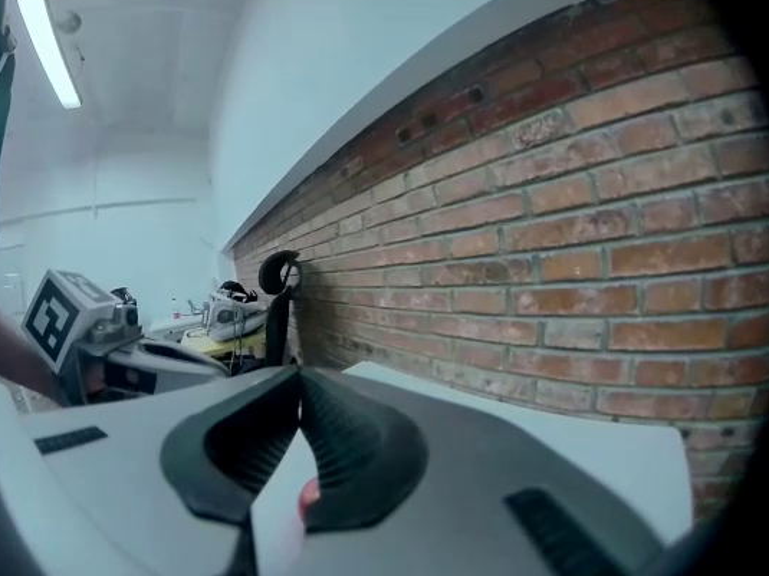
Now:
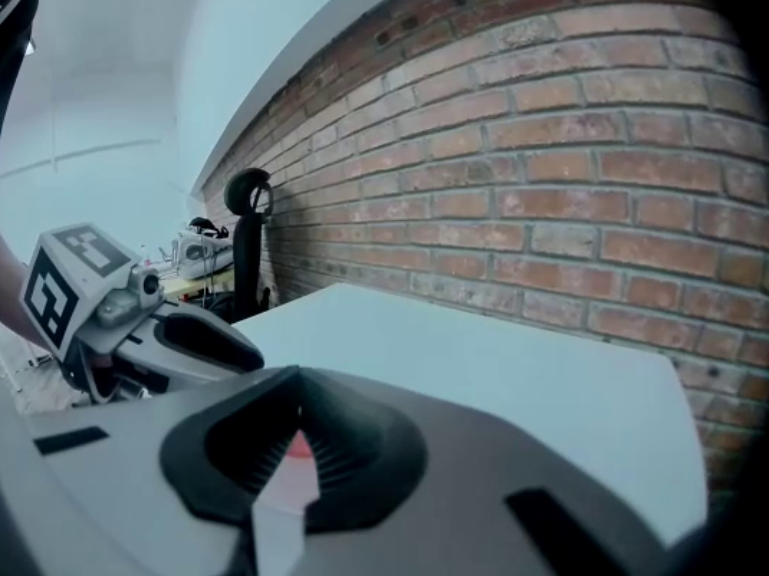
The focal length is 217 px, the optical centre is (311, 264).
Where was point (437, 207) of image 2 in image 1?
[457, 302]
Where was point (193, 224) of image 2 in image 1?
[224, 288]
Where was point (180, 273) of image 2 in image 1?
[210, 334]
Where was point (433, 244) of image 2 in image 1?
[453, 336]
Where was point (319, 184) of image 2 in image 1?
[346, 267]
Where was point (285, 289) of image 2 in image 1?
[311, 358]
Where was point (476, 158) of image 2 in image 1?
[493, 259]
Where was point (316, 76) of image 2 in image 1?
[343, 166]
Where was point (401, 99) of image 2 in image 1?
[423, 198]
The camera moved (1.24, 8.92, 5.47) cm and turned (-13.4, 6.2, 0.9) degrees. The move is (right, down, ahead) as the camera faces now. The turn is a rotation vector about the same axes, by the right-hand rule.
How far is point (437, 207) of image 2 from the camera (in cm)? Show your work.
In image 1: (457, 302)
Lens distortion: too large to triangulate
Depth by eye ≈ 38.8 cm
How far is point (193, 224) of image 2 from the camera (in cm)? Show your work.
In image 1: (224, 288)
Lens distortion: too large to triangulate
Depth by eye ≈ 113.6 cm
